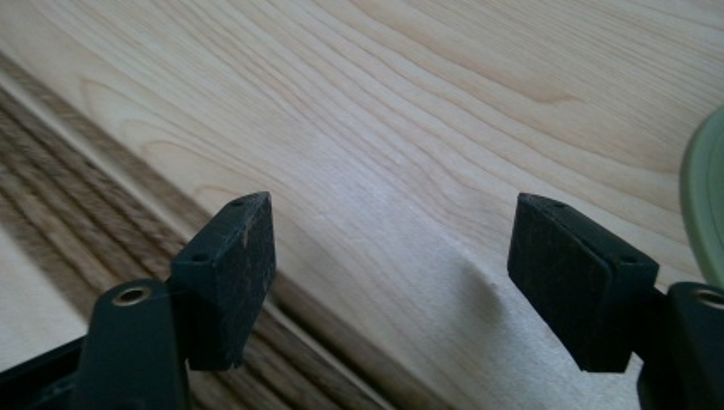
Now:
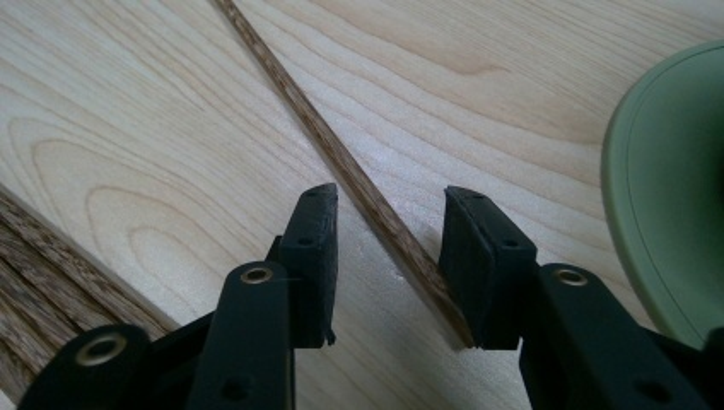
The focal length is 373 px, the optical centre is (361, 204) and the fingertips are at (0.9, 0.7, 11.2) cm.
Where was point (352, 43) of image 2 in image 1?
[435, 68]
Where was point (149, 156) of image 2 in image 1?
[250, 161]
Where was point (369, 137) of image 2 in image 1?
[457, 155]
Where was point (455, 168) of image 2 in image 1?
[539, 187]
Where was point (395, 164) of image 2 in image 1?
[484, 182]
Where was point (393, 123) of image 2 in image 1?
[478, 144]
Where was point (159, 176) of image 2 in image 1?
[261, 181]
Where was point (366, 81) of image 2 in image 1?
[450, 103]
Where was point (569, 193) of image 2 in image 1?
[650, 218]
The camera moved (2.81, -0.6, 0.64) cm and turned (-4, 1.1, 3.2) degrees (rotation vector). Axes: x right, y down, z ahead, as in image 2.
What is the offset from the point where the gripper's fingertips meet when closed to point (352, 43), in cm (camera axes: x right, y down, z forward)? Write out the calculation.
In image 1: (435, 68)
Lens distortion: small
With the camera's turn undone = (435, 68) rotated by (4, -1.1, -3.2) degrees = (421, 34)
Shift in x = 421 - 352 = 69 px
Pixels from centre = 421 - 361 = 60 px
Depth = (focal length × move right - pixels from centre × move ahead) / shift = (373 × 2.81 - 60 × 0.64) / 69 = (1048.13 - 38.4) / 69 = 1009.73 / 69 = 14.6 cm
Right of the camera = (x - centre x) × depth / focal length = (352 - 361) × 14.6 / 373 = -0.4 cm
Down from the camera = (y - centre y) × depth / focal length = (43 - 204) × 14.6 / 373 = -6.3 cm
From the fingertips = (right, down, depth) - fingertips = (-0.4, -6.3, 14.6) - (0.9, 0.7, 11.2) = (-1.3, -7.0, 3.4) cm
Would closing now pinch that exact spot? no
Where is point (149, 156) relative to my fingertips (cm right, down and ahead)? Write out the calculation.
In image 1: (250, 161)
Lens distortion: small
With the camera's turn undone = (250, 161) rotated by (4, -1.1, -3.2) degrees = (238, 141)
Shift in x = 238 - 149 = 89 px
Pixels from centre = 238 - 361 = -123 px
Depth = (focal length × move right - pixels from centre × move ahead) / shift = (373 × 2.81 - (-123) × 0.64) / 89 = (1048.13 - (-78.72)) / 89 = 1126.85 / 89 = 12.7 cm
Right of the camera = (x - centre x) × depth / focal length = (149 - 361) × 12.7 / 373 = -7.2 cm
Down from the camera = (y - centre y) × depth / focal length = (156 - 204) × 12.7 / 373 = -1.6 cm
From the fingertips = (right, down, depth) - fingertips = (-7.2, -1.6, 12.7) - (0.9, 0.7, 11.2) = (-8.1, -2.3, 1.5) cm
Would closing now pinch that exact spot? no
